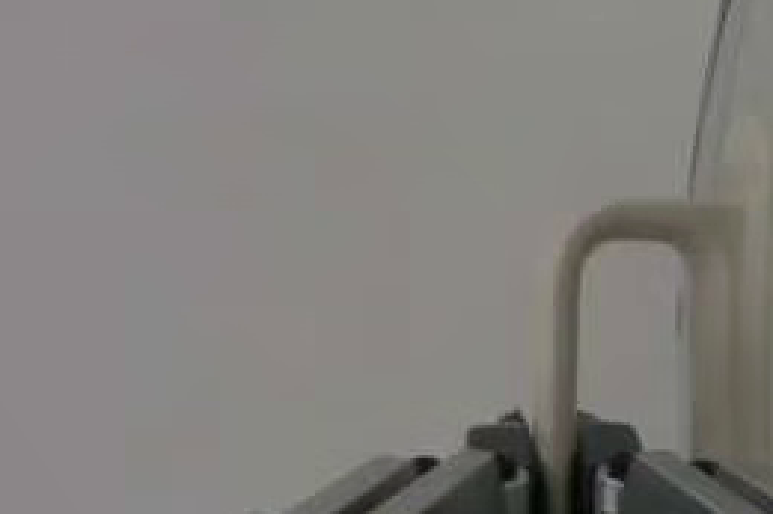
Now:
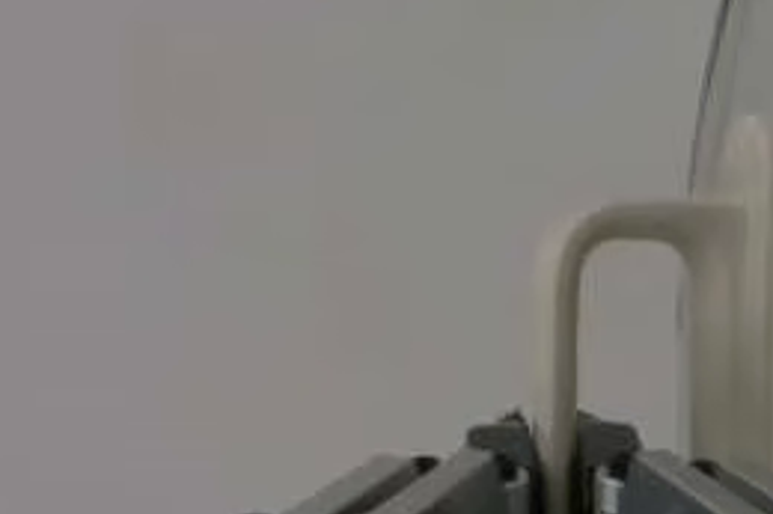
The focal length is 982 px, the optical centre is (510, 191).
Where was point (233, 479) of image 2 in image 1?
out of view
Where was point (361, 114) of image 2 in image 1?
out of view
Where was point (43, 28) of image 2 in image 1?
out of view
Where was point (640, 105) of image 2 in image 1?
out of view
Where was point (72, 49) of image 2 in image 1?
out of view
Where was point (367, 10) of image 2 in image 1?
out of view
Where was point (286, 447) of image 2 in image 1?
out of view
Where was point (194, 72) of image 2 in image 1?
out of view
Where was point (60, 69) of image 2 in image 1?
out of view
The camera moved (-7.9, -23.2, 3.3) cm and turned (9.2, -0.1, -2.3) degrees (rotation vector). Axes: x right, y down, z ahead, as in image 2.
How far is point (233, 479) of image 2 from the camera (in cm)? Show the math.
Same point in image 1: out of view, so can't triangulate
Depth by eye ≈ 52.9 cm
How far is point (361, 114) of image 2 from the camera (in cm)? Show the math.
Same point in image 1: out of view, so can't triangulate
Depth by eye ≈ 54.4 cm
